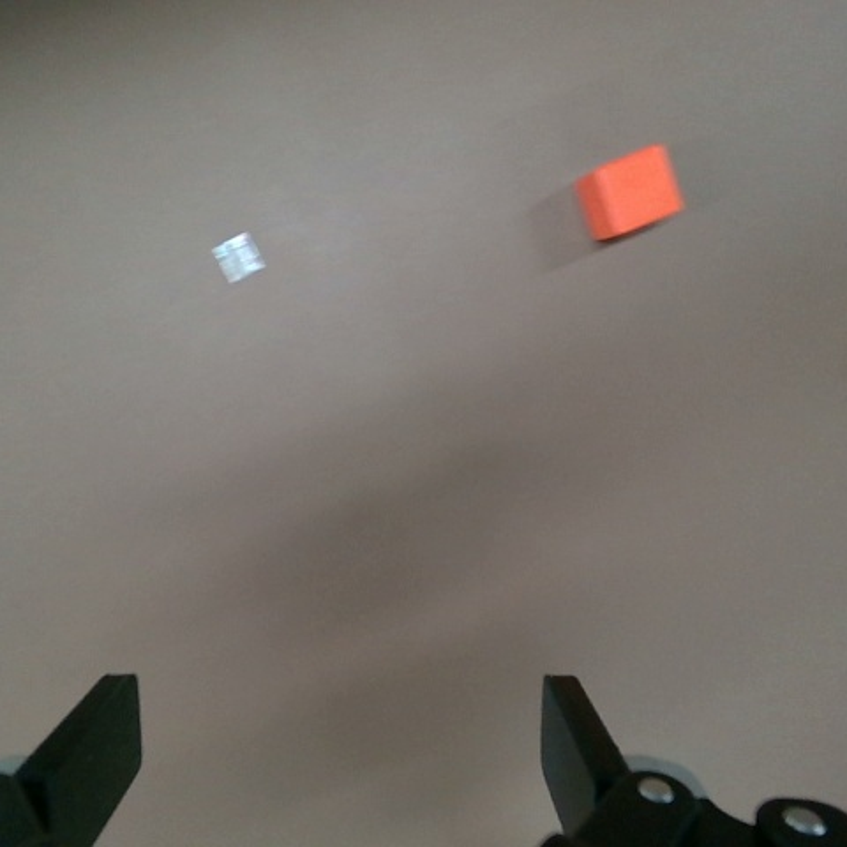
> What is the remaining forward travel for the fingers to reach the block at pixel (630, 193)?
33.7 centimetres in the pointing direction.
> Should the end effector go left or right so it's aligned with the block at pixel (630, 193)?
I'm going with right.
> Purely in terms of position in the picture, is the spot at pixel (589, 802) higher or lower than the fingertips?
The spot at pixel (589, 802) is lower in the picture.
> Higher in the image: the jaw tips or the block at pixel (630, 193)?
In the image, the block at pixel (630, 193) appears higher than the jaw tips.
